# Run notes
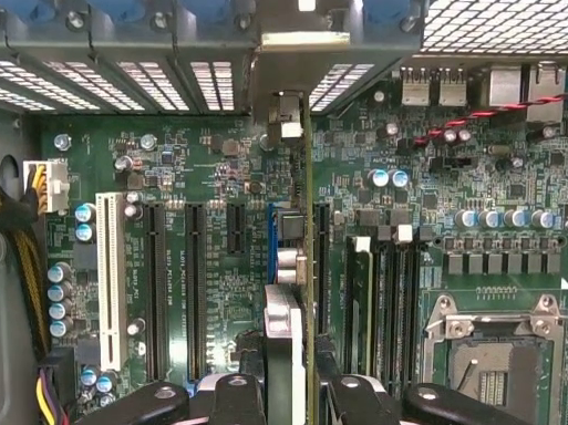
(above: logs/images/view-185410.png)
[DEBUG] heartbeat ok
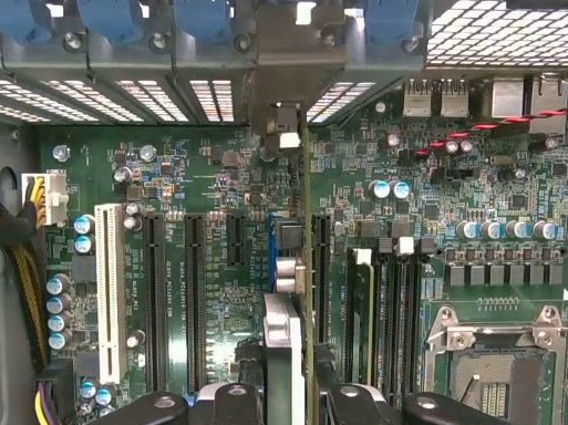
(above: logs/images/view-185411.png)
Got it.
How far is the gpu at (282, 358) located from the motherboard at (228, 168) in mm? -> 106mm.
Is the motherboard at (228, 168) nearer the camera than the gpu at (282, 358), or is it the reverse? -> The gpu.
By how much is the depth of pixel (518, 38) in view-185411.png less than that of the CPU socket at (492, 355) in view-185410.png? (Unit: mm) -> 81mm.
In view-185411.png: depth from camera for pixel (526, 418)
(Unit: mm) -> 236mm.
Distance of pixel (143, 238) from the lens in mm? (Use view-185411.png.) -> 208mm.
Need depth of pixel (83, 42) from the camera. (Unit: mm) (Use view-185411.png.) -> 101mm.
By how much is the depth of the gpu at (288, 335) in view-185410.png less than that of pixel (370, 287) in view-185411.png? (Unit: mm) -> 62mm.
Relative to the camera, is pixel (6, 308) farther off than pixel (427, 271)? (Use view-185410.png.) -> Nope.
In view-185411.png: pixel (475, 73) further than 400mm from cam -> Nope.
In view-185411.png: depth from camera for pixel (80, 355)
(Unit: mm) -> 209mm.
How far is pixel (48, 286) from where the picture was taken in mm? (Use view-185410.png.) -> 206mm.
